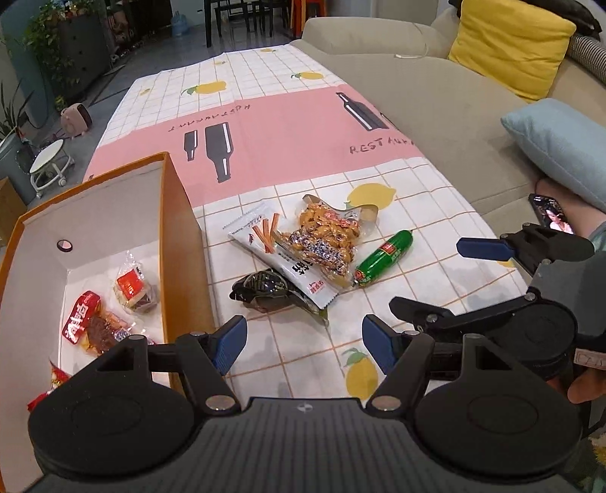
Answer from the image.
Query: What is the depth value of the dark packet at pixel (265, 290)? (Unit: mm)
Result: 235 mm
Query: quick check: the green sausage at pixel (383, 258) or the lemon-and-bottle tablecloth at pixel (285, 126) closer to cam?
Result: the green sausage
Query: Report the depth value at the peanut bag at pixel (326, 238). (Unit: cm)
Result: 27.2 cm
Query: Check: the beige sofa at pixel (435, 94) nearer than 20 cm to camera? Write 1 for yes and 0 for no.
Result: 0
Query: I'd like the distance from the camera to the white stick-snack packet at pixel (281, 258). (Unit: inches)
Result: 10.7 in
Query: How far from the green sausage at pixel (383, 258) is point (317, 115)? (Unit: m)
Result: 0.322 m
